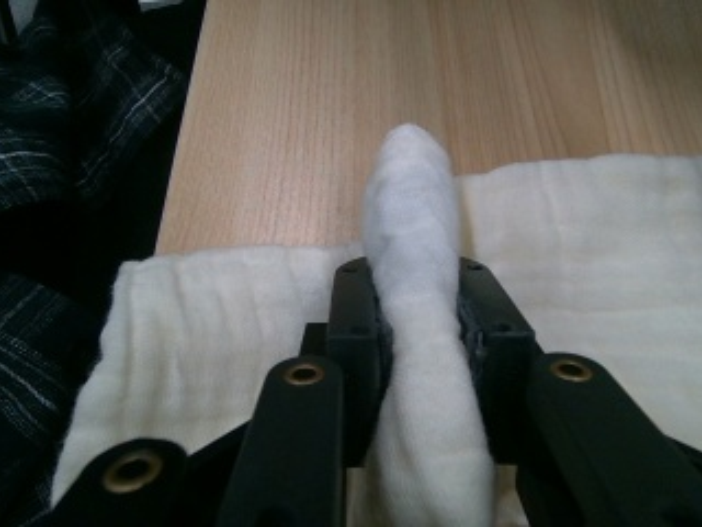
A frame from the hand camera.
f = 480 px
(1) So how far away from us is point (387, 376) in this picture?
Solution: about 0.073 m
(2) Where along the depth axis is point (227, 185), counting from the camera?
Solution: about 0.140 m
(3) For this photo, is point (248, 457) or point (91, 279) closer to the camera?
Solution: point (248, 457)
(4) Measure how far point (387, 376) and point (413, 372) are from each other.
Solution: about 0.005 m
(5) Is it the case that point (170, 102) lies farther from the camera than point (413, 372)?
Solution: yes
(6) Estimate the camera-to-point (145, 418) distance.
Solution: about 0.110 m
